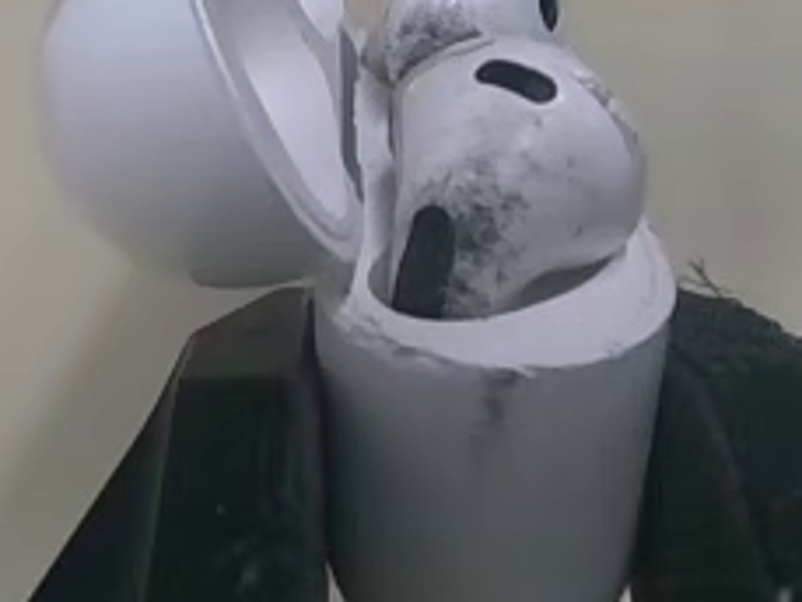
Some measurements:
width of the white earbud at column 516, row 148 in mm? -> around 14 mm
